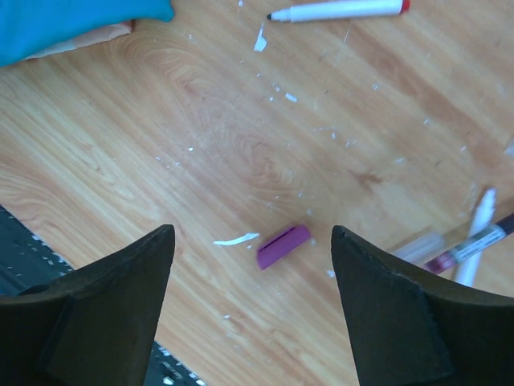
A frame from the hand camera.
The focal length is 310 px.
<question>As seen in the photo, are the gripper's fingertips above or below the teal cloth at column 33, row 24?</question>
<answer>below</answer>
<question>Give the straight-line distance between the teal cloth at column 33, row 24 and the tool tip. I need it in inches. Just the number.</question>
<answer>7</answer>
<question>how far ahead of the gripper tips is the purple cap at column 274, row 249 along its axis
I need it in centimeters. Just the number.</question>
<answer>3</answer>
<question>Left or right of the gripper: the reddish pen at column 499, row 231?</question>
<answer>right</answer>
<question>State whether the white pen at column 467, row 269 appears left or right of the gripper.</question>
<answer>right</answer>
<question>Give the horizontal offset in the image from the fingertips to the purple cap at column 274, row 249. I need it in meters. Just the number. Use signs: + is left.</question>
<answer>-0.02</answer>
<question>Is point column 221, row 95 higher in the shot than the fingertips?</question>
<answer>yes</answer>
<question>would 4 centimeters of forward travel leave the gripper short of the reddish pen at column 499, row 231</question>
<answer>no</answer>
